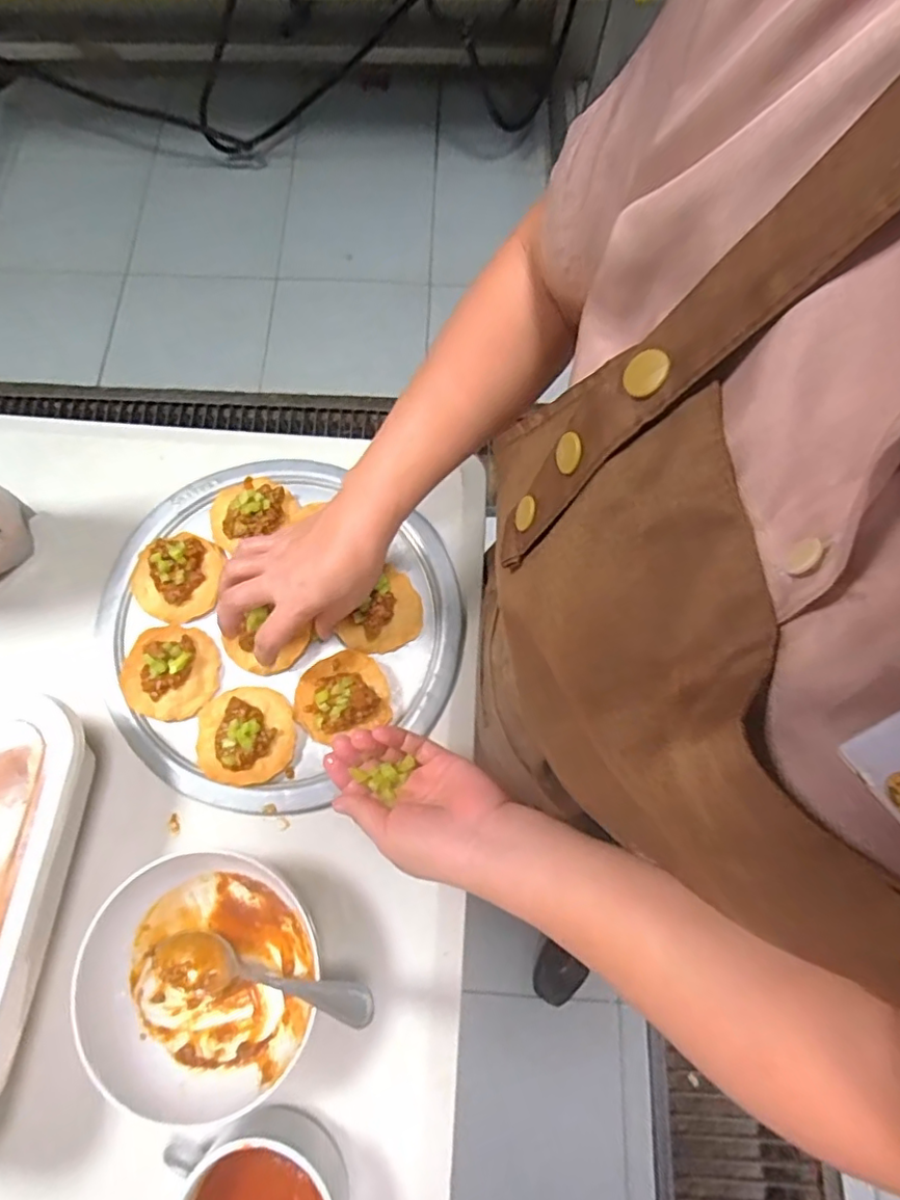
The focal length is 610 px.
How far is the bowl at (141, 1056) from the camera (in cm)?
42.4
